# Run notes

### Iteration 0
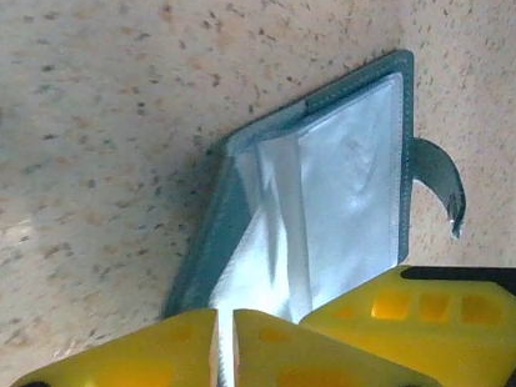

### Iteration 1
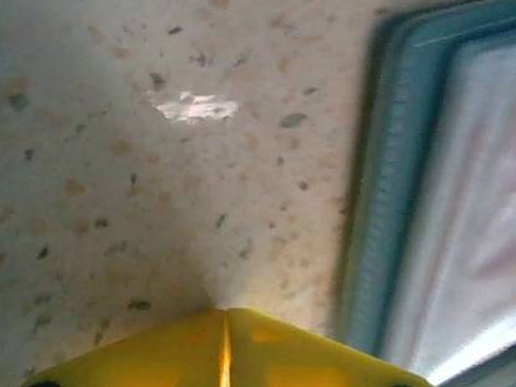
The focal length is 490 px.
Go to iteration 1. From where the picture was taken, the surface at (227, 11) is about 60 mm away.
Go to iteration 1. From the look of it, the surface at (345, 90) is 79 mm from the camera.
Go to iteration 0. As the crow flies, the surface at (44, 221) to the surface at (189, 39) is 59 mm.
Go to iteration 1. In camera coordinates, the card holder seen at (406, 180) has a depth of 96 mm.
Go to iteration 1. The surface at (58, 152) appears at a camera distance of 57 mm.
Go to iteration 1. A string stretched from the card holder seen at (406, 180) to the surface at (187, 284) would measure 46 mm.
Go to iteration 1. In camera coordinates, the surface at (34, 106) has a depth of 53 mm.
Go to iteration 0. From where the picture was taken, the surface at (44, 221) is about 115 mm away.
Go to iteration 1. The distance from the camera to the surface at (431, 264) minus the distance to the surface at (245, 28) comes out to 51 mm.
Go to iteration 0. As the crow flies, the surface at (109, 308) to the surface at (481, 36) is 203 mm.
